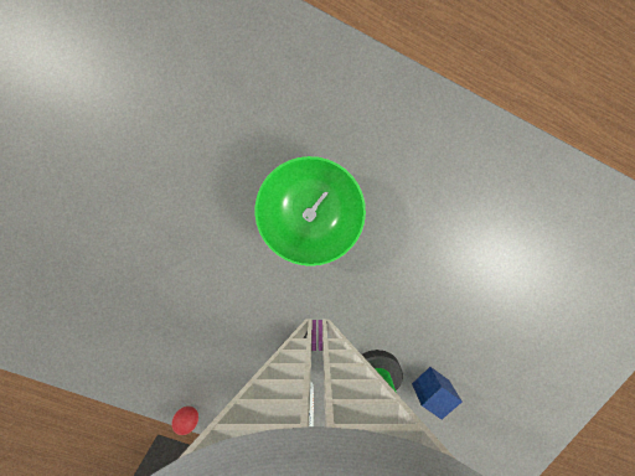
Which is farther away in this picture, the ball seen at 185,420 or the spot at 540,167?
ball seen at 185,420

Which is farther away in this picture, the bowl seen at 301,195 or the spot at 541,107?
spot at 541,107

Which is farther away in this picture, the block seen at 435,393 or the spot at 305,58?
block seen at 435,393

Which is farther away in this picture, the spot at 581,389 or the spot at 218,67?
spot at 581,389

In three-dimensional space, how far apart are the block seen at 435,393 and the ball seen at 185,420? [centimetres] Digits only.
43.4

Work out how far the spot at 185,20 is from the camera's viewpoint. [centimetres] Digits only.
35.1

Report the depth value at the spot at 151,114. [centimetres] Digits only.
38.0

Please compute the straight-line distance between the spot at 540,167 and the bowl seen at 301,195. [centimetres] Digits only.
35.5

